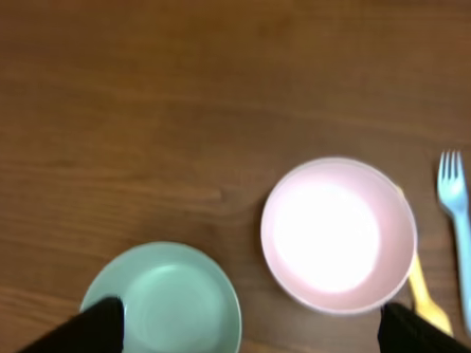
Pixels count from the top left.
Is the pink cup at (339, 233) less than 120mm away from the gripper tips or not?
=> No.
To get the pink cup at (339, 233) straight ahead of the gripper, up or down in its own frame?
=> Down.
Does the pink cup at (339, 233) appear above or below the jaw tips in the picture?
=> Above.
